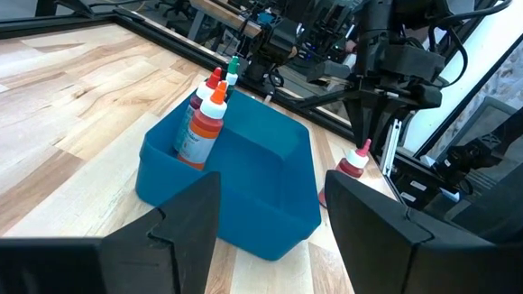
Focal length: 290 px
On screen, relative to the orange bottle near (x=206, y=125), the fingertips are lower.
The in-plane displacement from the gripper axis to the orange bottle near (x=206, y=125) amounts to 5.8 cm to the left and 4.6 cm down.
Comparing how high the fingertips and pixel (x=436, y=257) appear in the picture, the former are higher.
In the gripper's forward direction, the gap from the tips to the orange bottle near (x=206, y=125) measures 20.9 cm.
